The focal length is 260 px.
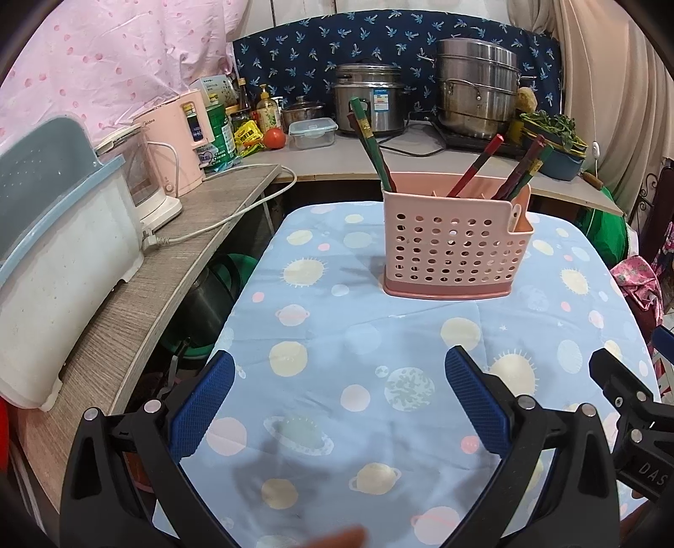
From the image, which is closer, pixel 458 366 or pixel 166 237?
pixel 458 366

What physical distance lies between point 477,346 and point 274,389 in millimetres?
233

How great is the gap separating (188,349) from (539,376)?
24.26 inches

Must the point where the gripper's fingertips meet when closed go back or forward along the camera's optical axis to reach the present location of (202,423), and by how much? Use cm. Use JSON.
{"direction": "back", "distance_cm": 6.0}

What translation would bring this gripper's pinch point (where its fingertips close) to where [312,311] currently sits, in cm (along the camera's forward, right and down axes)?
(20.0, -3.2, 1.4)

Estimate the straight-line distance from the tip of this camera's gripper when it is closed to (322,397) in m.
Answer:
0.15

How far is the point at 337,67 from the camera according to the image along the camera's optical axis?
0.66 m

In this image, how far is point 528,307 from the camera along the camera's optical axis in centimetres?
28.0

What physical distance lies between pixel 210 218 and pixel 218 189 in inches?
5.44

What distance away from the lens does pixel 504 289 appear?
30.3 centimetres

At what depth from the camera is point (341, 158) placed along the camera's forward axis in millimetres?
639

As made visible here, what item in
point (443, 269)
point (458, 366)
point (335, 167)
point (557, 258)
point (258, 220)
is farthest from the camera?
point (258, 220)

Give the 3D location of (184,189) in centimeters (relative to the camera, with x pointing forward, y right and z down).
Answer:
(53.2, -37.7, -20.7)

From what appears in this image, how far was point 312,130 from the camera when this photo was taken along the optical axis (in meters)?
0.68

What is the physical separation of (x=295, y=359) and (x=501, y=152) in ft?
2.64

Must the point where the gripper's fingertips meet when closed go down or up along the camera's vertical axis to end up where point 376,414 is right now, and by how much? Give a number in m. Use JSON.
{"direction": "down", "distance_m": 0.103}

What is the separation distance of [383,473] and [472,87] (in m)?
0.84

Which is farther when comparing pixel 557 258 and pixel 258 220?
pixel 258 220

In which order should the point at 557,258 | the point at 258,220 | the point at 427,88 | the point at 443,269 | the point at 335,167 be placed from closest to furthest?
the point at 443,269
the point at 557,258
the point at 335,167
the point at 258,220
the point at 427,88

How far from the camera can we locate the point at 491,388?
0.07 m

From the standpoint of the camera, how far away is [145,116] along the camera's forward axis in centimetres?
37.9

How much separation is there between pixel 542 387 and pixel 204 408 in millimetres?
314

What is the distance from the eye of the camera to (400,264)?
30.9 cm

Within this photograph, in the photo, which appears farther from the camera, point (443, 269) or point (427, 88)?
point (427, 88)

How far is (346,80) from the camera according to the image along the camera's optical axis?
66.1 cm

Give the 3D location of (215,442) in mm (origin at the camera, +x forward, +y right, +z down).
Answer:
(208, -130, 179)

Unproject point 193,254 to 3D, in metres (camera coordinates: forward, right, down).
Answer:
(0.341, -0.214, -0.028)
